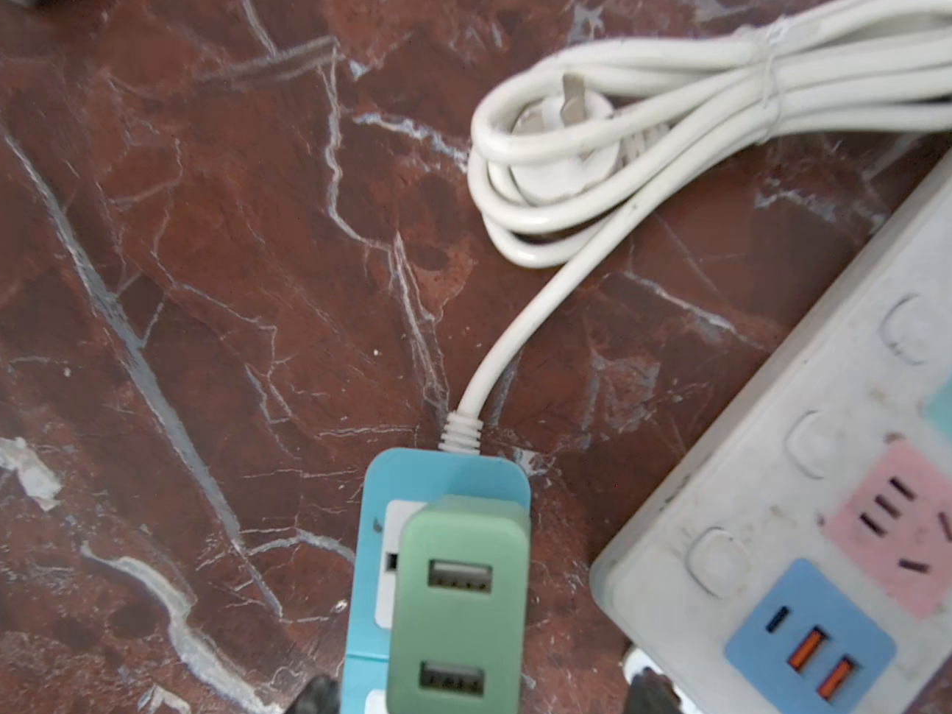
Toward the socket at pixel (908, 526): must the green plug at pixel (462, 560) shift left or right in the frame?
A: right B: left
A
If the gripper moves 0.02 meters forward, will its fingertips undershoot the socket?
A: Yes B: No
A
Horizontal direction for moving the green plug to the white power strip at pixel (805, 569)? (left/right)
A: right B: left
A
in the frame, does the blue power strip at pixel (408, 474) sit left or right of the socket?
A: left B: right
A
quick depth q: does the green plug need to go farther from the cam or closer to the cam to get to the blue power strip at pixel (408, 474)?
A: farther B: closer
A
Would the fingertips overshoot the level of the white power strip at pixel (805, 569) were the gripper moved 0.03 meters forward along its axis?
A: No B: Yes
A
